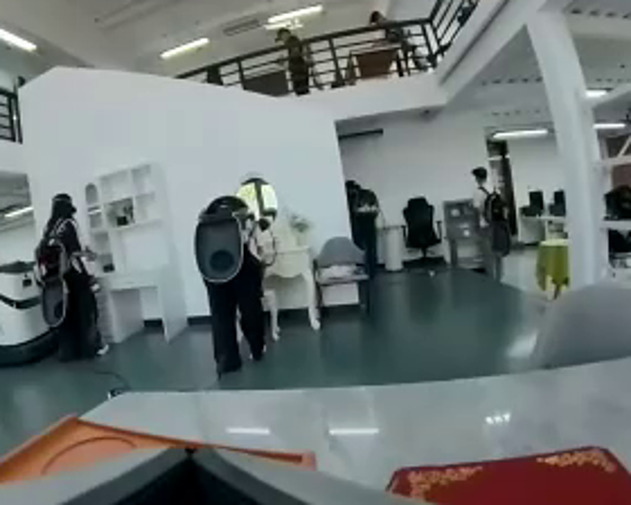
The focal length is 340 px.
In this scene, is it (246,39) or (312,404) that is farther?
(246,39)

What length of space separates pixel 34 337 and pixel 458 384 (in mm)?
3637

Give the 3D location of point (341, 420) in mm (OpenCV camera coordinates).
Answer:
(39, 197, 388)

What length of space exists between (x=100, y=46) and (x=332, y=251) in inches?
217.10

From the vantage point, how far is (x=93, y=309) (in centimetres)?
250.8

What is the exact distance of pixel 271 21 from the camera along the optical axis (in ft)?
17.515

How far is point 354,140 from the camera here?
479.7 centimetres

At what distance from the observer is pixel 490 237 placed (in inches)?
178.93

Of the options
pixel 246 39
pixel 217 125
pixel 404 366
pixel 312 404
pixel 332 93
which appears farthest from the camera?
pixel 246 39

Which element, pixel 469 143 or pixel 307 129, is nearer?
pixel 307 129

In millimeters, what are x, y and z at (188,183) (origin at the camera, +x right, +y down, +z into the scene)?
(-1188, -686, 3094)

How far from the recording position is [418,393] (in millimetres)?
439

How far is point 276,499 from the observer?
6.8cm

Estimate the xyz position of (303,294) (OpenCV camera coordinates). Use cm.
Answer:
(-10.2, 36.7, 304.7)

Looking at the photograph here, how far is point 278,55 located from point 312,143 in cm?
230.8

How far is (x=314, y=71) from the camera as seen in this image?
14.435 ft

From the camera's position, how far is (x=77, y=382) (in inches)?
79.45

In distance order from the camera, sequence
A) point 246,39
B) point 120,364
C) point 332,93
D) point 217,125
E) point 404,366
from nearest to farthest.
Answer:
point 404,366 → point 120,364 → point 217,125 → point 332,93 → point 246,39

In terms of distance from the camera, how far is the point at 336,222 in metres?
3.108

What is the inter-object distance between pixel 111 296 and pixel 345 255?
2.287 metres

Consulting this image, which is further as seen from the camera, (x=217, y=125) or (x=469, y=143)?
(x=469, y=143)

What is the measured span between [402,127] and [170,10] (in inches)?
176.82

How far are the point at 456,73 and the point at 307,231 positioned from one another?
2675 millimetres
